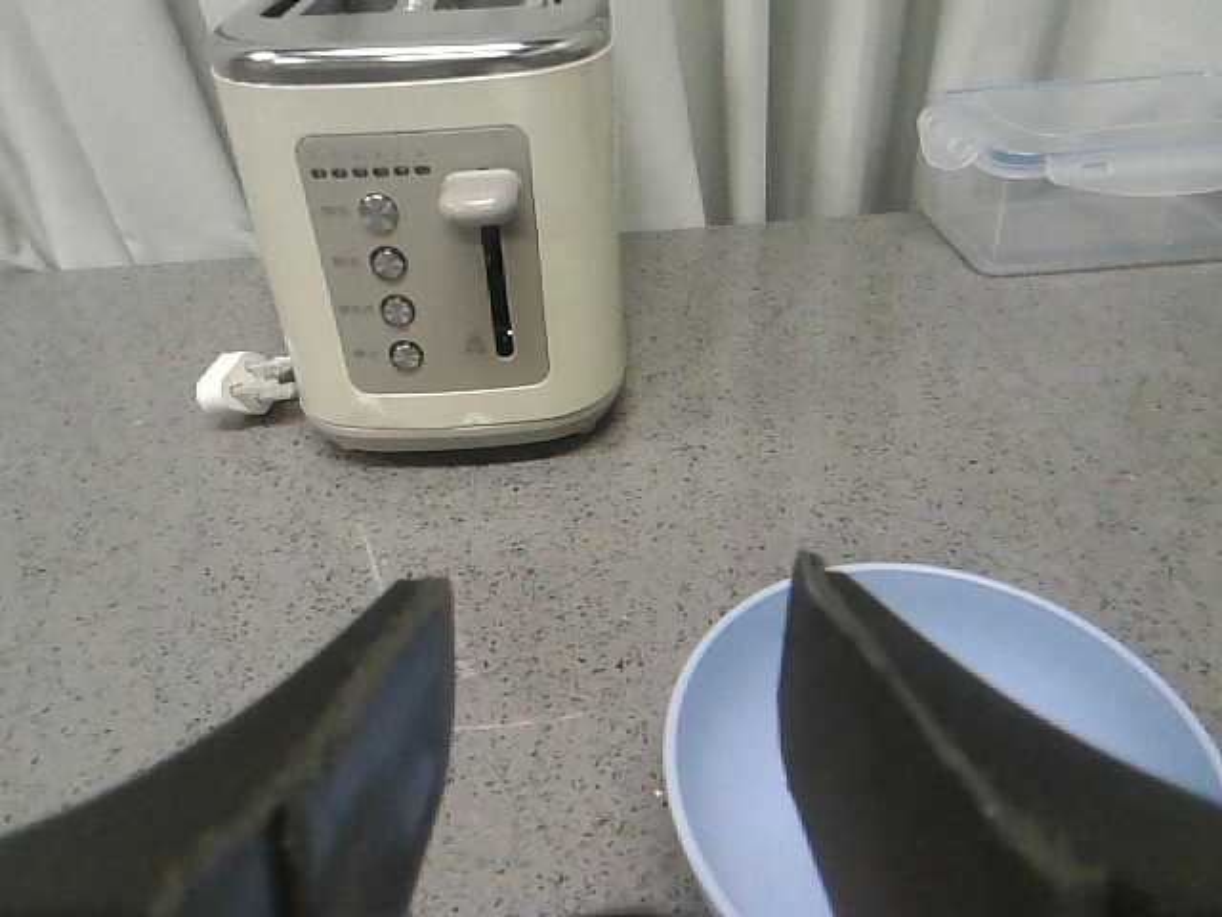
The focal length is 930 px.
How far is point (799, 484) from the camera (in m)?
0.404
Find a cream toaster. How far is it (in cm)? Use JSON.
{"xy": [422, 142], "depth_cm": 33.4}
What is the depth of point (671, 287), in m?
0.562
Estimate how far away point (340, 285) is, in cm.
36.6
